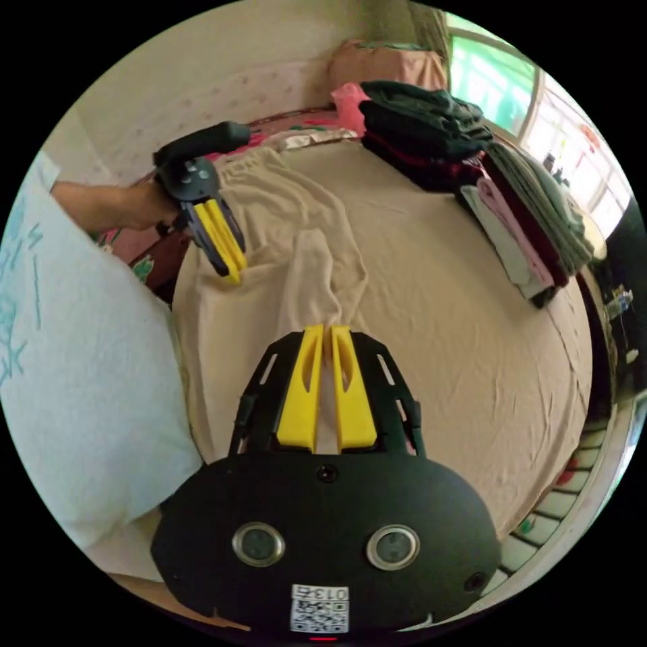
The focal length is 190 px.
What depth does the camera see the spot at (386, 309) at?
about 312 millimetres

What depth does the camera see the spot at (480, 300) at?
about 308 millimetres

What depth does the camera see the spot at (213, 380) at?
about 280 millimetres

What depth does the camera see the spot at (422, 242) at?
about 354 millimetres

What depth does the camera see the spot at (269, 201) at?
about 382 millimetres

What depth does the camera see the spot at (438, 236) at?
about 359 millimetres

